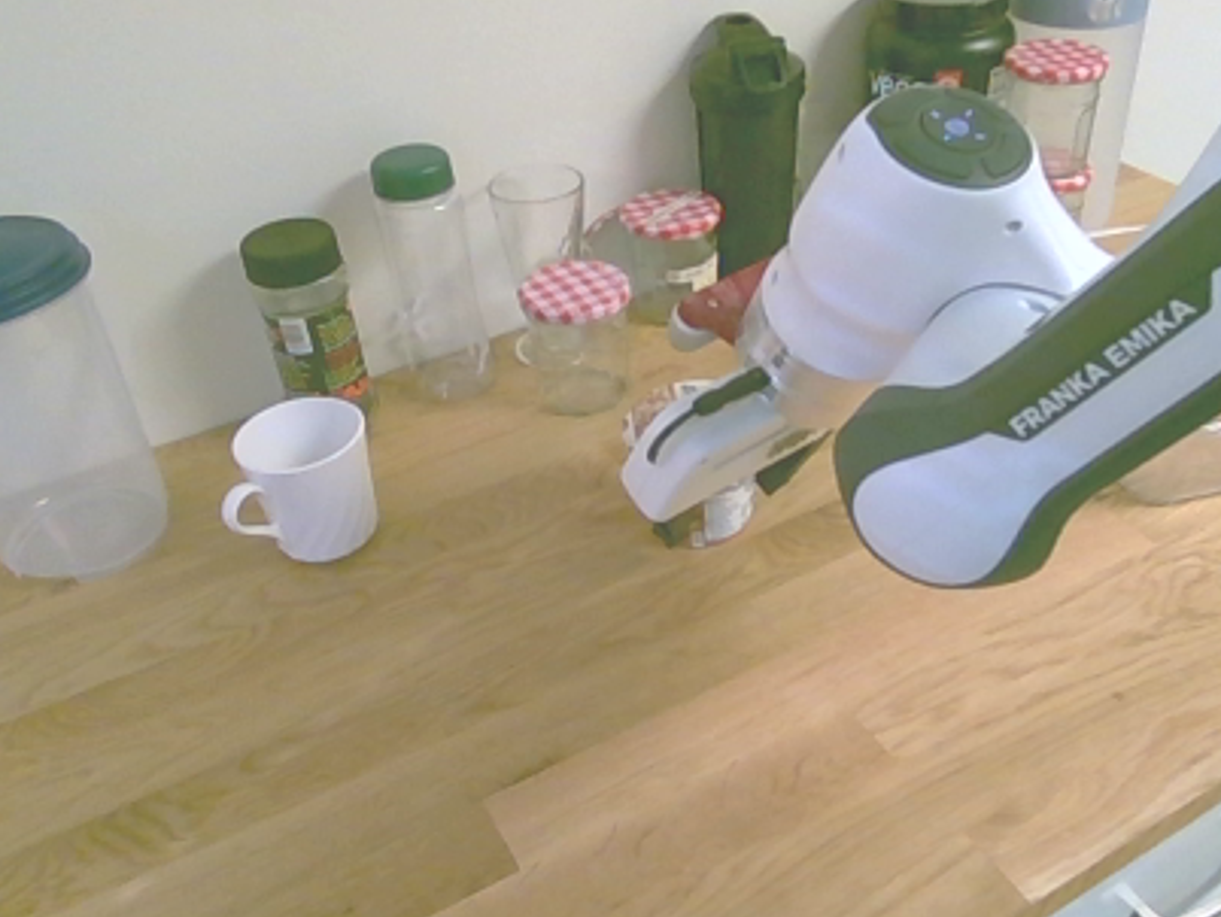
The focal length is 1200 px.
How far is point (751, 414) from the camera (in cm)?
61.9
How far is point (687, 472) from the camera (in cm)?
61.0
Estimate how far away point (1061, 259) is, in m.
0.506
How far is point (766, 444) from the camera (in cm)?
66.1
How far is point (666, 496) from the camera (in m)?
0.626
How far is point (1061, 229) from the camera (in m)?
0.509
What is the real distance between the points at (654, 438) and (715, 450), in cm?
3.3
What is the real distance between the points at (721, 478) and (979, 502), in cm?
22.0
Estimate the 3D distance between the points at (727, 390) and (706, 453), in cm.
3.4
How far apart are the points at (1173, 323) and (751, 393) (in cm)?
25.6
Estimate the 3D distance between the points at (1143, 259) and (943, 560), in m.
0.149
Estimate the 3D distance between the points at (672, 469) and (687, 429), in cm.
2.7
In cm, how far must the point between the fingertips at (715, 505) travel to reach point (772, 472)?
4.4
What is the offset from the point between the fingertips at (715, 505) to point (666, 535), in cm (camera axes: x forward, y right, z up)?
-3.4, -3.2, -1.8
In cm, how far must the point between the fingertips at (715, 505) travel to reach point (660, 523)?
5.2
